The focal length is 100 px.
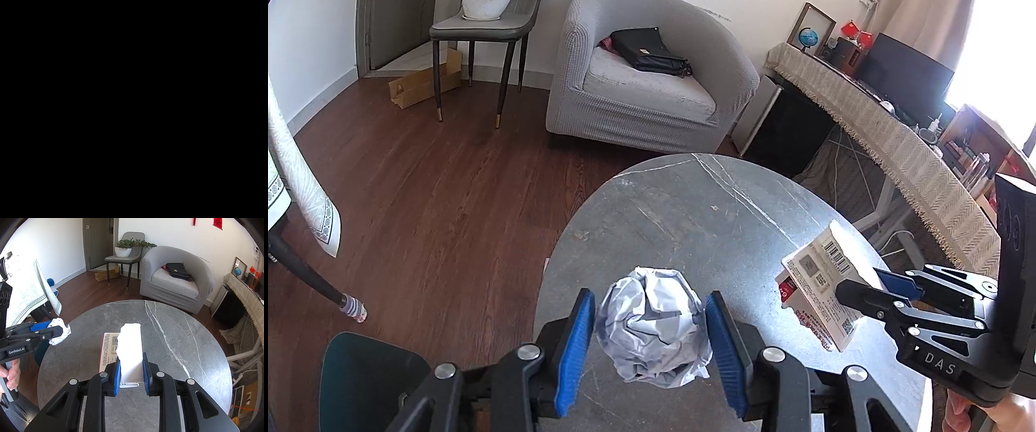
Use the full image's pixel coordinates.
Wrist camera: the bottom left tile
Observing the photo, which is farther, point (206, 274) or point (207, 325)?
point (207, 325)

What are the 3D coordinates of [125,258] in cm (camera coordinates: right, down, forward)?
(-7.4, -88.3, 103.9)

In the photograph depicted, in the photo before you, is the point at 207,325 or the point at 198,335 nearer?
the point at 198,335

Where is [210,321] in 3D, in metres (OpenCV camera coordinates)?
(1.054, -0.097, 1.048)

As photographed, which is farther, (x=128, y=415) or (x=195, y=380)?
(x=195, y=380)

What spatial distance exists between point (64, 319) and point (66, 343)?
96.1cm

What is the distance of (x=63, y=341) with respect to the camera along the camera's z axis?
202 millimetres

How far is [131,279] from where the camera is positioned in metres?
1.542

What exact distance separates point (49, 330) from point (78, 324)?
119mm

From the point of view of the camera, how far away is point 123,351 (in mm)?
103

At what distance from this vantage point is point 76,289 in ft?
4.391

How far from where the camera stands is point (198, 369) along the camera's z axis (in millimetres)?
175

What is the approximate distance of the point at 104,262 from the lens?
2.119 metres

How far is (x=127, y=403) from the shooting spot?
0.136 metres

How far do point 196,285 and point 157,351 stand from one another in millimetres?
1024

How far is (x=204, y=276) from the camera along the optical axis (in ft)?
2.203

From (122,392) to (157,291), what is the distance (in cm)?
94.7
